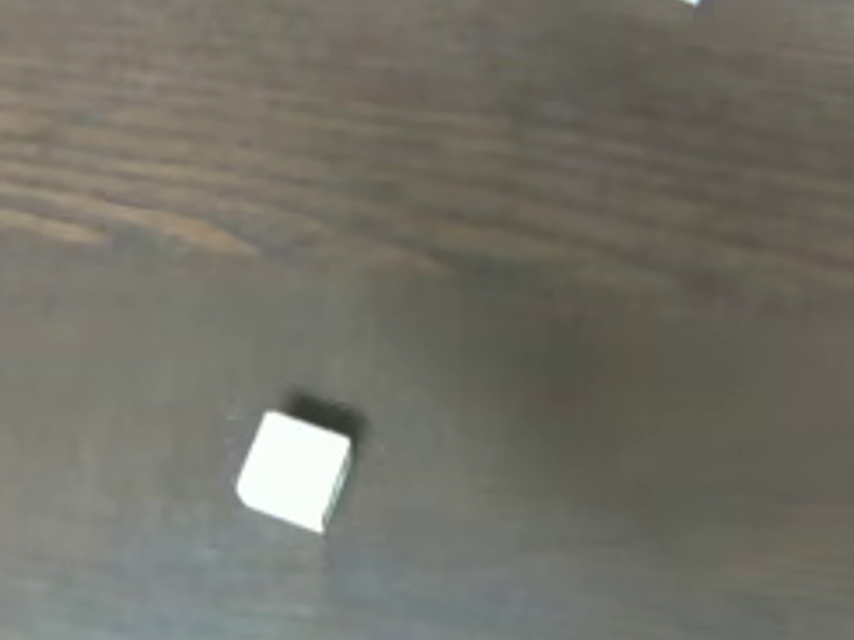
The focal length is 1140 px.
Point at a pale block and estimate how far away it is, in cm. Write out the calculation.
Position in the image: (302, 456)
Endpoints: (245, 455), (342, 487)
Size in the image = sqrt((342 - 245)^2 + (487 - 455)^2) = 102 px
Real size ≈ 3.4 cm
Depth = focal length * real size / size in the image = 1140 * 3.4 / 102 = 38.0 cm
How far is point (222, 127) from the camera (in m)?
0.46
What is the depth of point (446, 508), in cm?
40.6
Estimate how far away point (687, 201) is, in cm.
44.3
